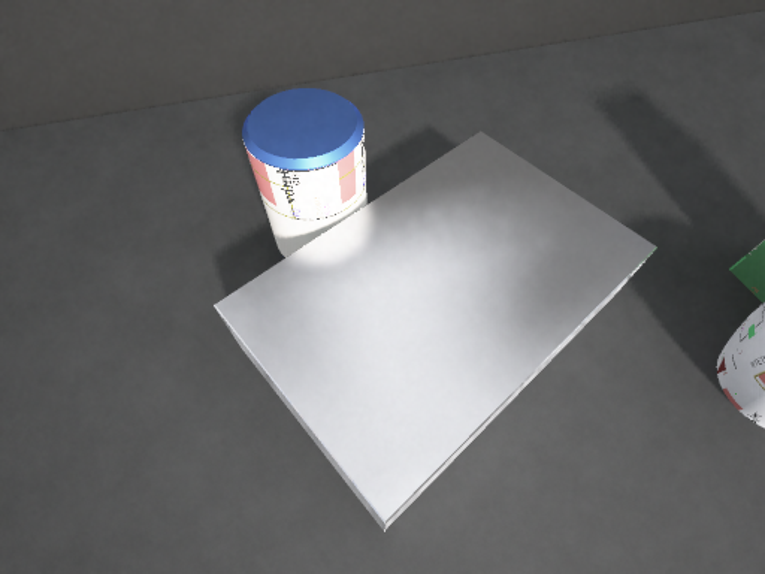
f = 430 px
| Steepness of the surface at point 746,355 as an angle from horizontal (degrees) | 81 |
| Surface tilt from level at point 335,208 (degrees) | 90 |
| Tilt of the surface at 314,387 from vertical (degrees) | 90 |
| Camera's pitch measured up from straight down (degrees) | 32 |
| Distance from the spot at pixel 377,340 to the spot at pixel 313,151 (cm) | 11.3 |
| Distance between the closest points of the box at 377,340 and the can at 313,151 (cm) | 0.6 |
